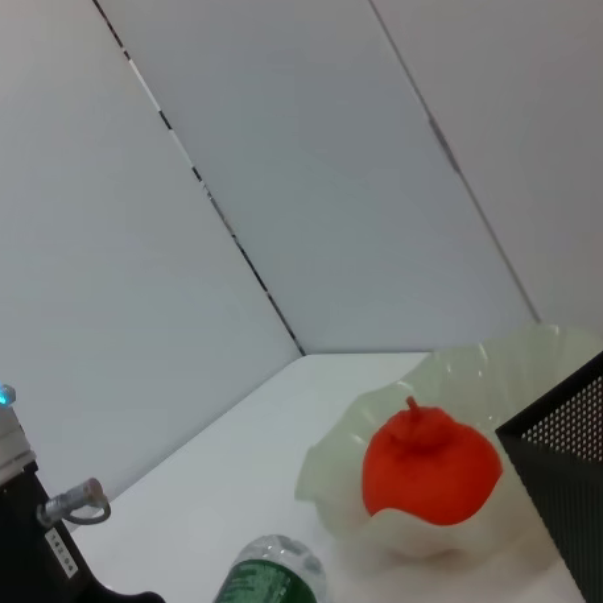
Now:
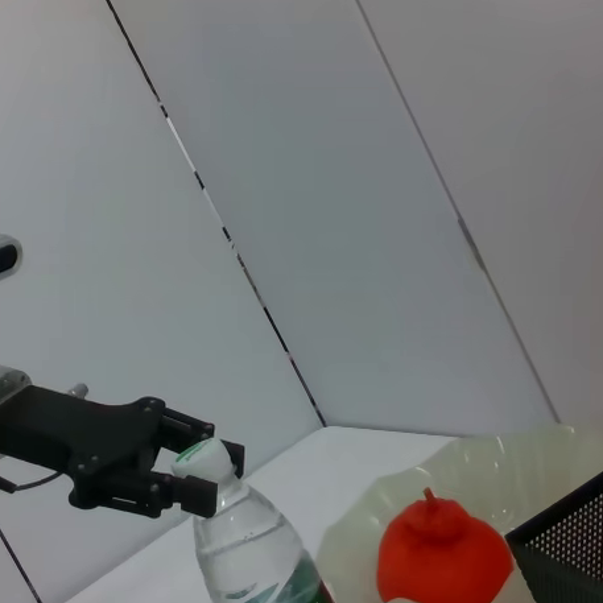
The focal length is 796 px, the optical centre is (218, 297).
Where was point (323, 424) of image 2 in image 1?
[302, 353]
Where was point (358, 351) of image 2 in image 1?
[332, 273]
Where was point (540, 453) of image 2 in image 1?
[524, 355]
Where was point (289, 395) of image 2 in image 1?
[265, 325]
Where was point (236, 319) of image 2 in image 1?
[206, 251]
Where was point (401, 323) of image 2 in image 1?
[375, 239]
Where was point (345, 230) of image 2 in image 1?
[312, 145]
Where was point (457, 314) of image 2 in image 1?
[432, 223]
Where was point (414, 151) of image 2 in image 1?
[380, 49]
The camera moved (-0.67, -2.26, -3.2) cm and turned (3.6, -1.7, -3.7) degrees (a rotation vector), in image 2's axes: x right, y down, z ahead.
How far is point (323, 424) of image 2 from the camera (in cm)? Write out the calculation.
Match in image 1: (302, 353)
Lens distortion: small
With the camera's turn undone = (302, 353) rotated by (-3.6, 1.7, 3.7) degrees = (321, 410)
Parallax in y = 410 − 424 = -14 px
Pixels from centre = 410 − 297 = 113 px
Depth = (focal length × move down − pixels from centre × move ahead) ÷ parallax = (796 × (-2.26) − 113 × (-3.2)) ÷ (-14) = (-1798.96 − (-361.6)) ÷ (-14) = -1437.36 ÷ (-14) = 102.7 cm
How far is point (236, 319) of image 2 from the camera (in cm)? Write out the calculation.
Match in image 1: (206, 251)
Lens distortion: small
With the camera's turn undone = (206, 251) rotated by (-3.6, 1.7, 3.7) degrees = (231, 301)
Parallax in y = 301 − 319 = -18 px
Pixels from centre = 301 − 297 = 4 px
Depth = (focal length × move down − pixels from centre × move ahead) ÷ parallax = (796 × (-2.26) − 4 × (-3.2)) ÷ (-18) = (-1798.96 − (-12.8)) ÷ (-18) = -1786.16 ÷ (-18) = 99.2 cm
